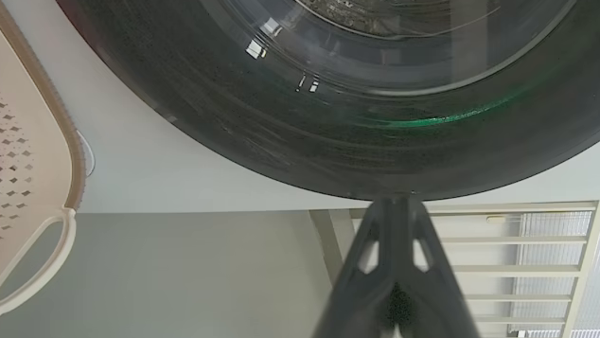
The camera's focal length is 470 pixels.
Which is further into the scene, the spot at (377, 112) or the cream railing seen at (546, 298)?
The cream railing seen at (546, 298)
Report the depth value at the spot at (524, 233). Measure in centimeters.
141.8 centimeters
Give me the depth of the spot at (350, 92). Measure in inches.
14.9 inches
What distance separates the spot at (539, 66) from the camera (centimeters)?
31.4 centimeters
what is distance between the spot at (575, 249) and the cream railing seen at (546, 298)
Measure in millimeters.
219 millimeters
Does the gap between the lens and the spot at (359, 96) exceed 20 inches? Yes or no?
No
